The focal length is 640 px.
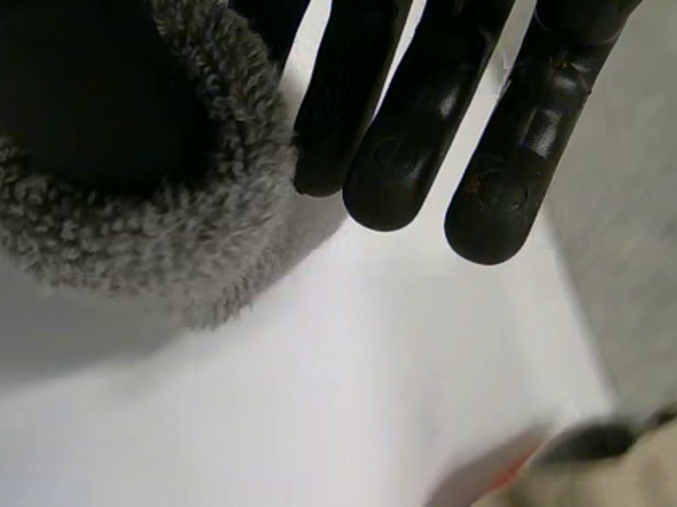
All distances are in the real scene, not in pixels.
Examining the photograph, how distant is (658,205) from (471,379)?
1.103 ft

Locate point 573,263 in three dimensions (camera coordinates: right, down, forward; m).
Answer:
(0.239, 0.010, 0.665)

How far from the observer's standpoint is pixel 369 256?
1.077 feet

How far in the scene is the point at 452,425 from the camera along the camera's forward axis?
352mm

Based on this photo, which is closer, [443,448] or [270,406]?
[270,406]

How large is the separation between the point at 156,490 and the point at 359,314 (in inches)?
5.56

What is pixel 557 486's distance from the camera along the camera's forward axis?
25.7cm

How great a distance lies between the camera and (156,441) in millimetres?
190

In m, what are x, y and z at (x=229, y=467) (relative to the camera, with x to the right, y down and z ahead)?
(-0.037, 0.072, 0.211)

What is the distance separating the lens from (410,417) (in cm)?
31.8

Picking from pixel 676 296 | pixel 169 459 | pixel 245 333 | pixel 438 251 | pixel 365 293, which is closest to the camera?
pixel 169 459

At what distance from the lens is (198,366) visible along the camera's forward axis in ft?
0.696

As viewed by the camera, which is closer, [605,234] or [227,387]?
[227,387]

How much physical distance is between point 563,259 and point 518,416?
10.76 inches

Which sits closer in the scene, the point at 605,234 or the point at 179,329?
the point at 179,329

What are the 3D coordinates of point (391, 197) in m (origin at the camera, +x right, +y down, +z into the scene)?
(0.010, -0.011, 0.125)

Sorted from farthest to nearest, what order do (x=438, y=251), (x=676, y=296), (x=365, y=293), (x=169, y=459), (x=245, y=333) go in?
(x=676, y=296) → (x=438, y=251) → (x=365, y=293) → (x=245, y=333) → (x=169, y=459)

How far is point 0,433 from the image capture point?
15.1 centimetres

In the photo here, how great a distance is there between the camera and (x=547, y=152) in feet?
0.375

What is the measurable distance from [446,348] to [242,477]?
0.186 m

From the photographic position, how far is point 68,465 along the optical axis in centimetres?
16.4

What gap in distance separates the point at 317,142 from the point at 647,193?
0.564 m
